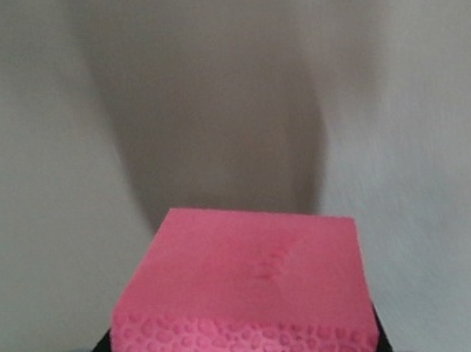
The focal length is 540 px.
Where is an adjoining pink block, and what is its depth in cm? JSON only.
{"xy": [245, 337], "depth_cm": 11.5}
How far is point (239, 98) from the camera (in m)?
0.192
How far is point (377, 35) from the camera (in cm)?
18.5
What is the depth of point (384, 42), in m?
0.186
